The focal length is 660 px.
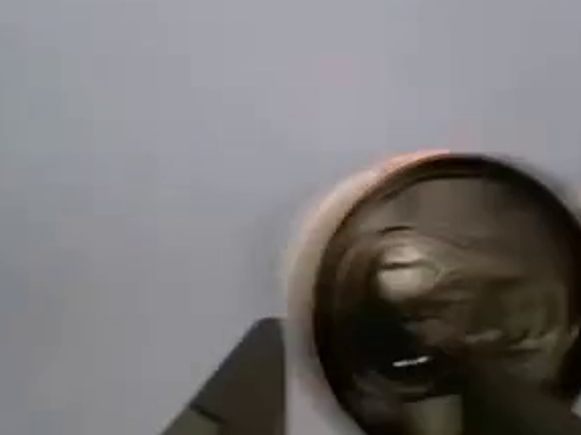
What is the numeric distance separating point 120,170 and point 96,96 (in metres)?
0.032

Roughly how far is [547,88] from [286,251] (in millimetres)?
136

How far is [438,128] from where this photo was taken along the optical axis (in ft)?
0.928

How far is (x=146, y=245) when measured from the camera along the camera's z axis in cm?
27.4

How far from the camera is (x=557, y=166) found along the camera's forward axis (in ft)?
0.938

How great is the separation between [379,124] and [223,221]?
7.8 cm

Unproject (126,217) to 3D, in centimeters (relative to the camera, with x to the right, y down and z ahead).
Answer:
(-6.7, 0.0, 27.4)

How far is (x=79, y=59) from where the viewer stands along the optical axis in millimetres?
275

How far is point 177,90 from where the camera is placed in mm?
277

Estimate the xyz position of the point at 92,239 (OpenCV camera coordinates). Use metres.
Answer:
(-0.080, 0.009, 0.273)

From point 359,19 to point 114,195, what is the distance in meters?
0.126

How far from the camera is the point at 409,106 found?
283 mm

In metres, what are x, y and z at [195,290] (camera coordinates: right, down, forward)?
(-0.039, 0.031, 0.274)

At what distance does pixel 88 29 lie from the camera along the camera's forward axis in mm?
276

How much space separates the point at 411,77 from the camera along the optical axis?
11.14 inches

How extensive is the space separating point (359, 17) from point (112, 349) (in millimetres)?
173

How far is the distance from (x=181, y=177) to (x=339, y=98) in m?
0.074

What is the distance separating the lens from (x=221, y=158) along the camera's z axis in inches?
10.90
